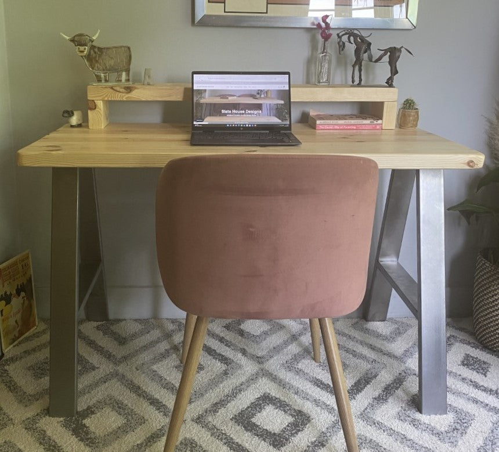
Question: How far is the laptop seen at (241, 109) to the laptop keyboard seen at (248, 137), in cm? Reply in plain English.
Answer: A straight line from the laptop seen at (241, 109) to the laptop keyboard seen at (248, 137) would be 16.2 cm long.

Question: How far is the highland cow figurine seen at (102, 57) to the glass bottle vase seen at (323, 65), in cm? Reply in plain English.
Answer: A straight line from the highland cow figurine seen at (102, 57) to the glass bottle vase seen at (323, 65) would be 71.3 cm long.

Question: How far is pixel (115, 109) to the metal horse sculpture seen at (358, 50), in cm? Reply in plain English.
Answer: A straight line from pixel (115, 109) to the metal horse sculpture seen at (358, 50) would be 83.1 cm long.

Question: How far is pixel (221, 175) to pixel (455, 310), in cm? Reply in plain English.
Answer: A straight line from pixel (221, 175) to pixel (455, 310) would be 146.3 cm long.

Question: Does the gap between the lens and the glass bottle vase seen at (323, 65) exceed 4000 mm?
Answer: no

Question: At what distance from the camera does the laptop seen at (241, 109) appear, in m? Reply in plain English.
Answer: Measured from the camera, the laptop seen at (241, 109) is 2.536 m away.

